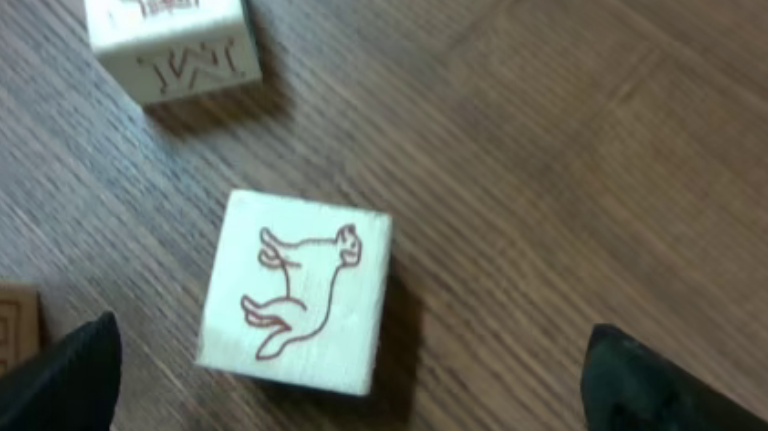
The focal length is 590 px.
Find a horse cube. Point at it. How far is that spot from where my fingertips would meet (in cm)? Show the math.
Where the fingertips would meet: at (350, 353), depth ≈ 9.5 cm
Horse cube: at (303, 252), depth ≈ 10.2 cm
Ahead = object depth - fingertip depth = 10.2 - 9.5 = 0.7 cm
Right of the fingertips ≈ -0.8 cm
Down from the fingertips ≈ -1.5 cm
Total distance = sqrt(ahead^2 + right^2 + down^2) = sqrt(0.7^2 + (-0.8)^2 + (-1.5)^2) = 1.8 cm
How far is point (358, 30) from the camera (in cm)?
14.9
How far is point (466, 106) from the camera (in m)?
0.14
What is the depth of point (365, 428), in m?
0.12
